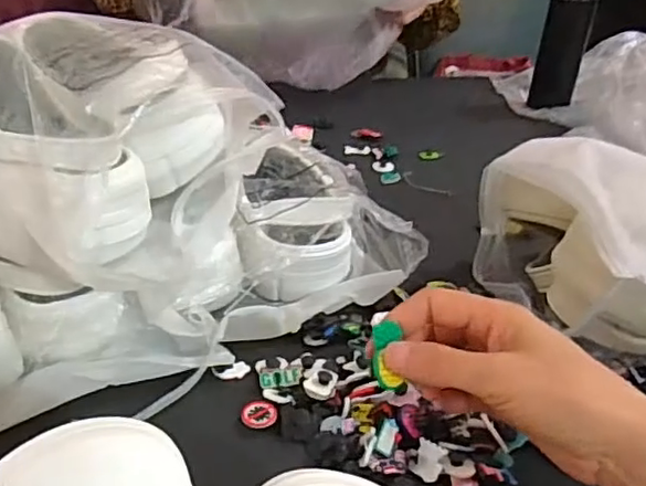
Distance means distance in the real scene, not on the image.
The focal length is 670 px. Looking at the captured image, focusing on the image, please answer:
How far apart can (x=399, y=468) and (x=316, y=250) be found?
7.43 inches

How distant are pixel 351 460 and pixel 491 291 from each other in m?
0.24

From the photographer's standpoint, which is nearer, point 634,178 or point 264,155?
point 634,178

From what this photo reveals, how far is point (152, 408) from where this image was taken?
1.547ft

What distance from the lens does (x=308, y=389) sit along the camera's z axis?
47.6cm

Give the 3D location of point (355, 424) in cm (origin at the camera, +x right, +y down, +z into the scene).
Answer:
(2.2, 12.4, 45.3)

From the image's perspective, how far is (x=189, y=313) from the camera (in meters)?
0.50

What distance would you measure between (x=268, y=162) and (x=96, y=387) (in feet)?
0.80

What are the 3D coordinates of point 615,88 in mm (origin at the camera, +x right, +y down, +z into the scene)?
(379, -199, 915)

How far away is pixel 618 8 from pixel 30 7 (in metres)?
1.97

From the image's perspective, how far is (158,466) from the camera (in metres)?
0.26

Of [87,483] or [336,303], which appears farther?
[336,303]

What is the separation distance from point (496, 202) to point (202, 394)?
302 mm

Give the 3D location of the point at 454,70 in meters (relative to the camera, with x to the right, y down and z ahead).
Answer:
(0.310, -0.410, 1.651)

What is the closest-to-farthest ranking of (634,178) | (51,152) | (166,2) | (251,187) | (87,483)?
(87,483) < (51,152) < (634,178) < (251,187) < (166,2)

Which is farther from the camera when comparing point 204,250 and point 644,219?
point 204,250

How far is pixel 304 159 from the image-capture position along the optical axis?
2.022ft

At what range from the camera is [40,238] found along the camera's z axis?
1.338 ft

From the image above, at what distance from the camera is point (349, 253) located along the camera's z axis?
1.993 feet

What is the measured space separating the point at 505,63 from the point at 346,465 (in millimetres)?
1396

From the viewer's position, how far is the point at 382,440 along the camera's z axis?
43.2cm

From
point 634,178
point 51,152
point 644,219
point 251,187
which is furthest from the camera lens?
point 251,187

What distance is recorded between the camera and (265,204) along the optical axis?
1.818 ft
